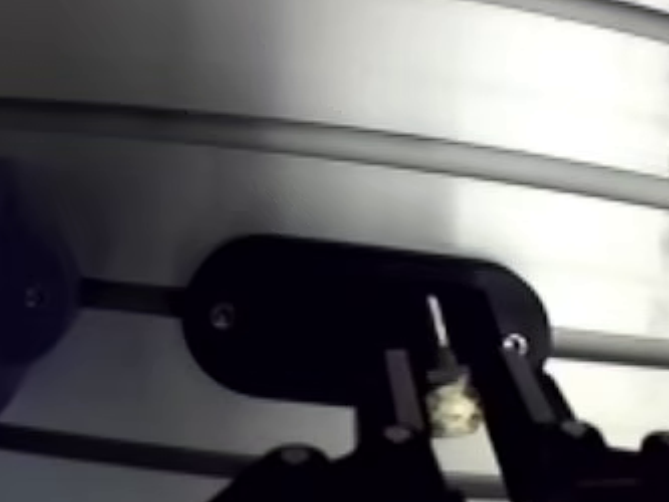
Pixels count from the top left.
Q1. For this image, determine the depth of the black oval holder plate at (314, 314). Give it in cm. A rough figure will do.
A1. 21 cm.

Q2. Depth of point (517, 111) from the viewer, in cm? A rough figure will do.
A2. 21 cm.

Q3. What's the as-the-crow-flies distance from the black oval holder plate at (314, 314) to point (29, 21), in cm? A rough figure will do.
A3. 12 cm.

